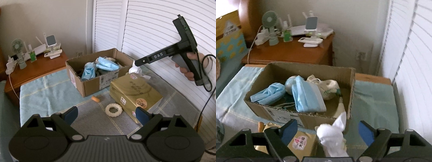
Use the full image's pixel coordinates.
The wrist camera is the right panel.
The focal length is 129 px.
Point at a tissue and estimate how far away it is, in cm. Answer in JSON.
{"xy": [332, 138], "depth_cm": 18.4}
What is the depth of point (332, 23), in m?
0.770
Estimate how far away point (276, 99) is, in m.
0.264
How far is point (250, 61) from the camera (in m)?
0.601
